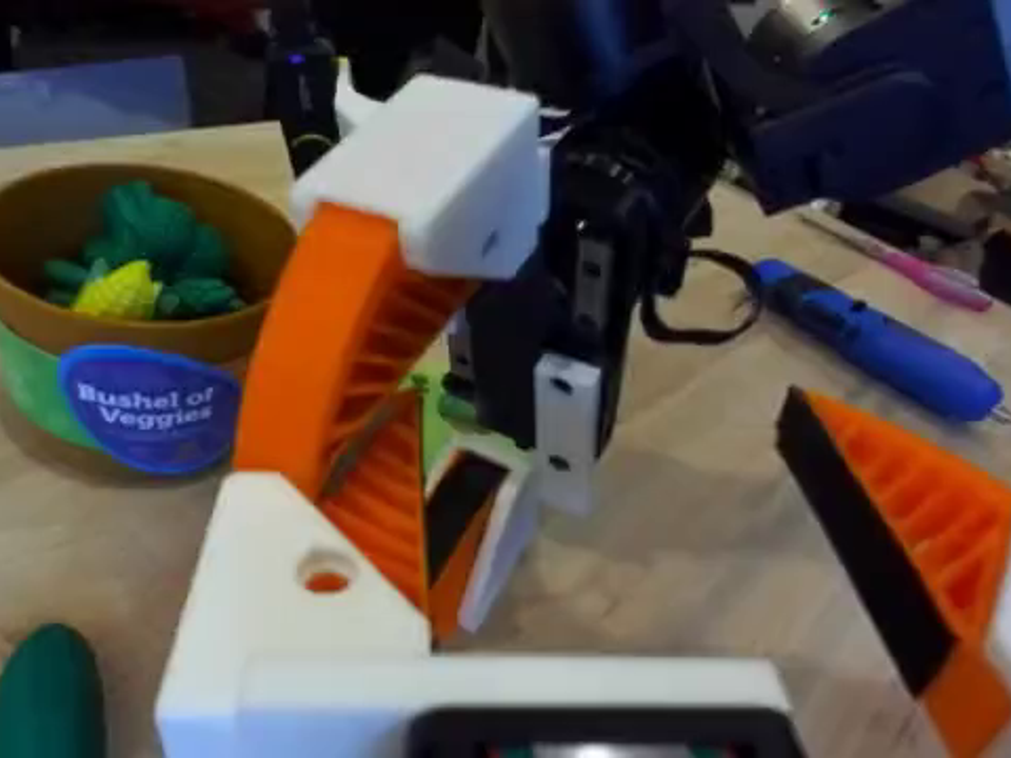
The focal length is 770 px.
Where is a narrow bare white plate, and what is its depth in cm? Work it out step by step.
Position in the image: (569, 409)
Endpoints: (536, 431), (597, 435)
Apparent size = √((597 - 536)² + (435 - 431)²) = 61 px
Actual size ≈ 2.0 cm
Distance from the camera = focal length · actual size / apparent size = 770 · 2.0 / 61 = 25.2 cm
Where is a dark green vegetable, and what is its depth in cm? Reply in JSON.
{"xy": [43, 695], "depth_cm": 23.9}
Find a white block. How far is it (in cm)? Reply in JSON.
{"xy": [411, 169], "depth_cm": 13.6}
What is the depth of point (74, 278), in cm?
33.5
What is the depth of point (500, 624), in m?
0.338
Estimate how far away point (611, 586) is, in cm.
37.2
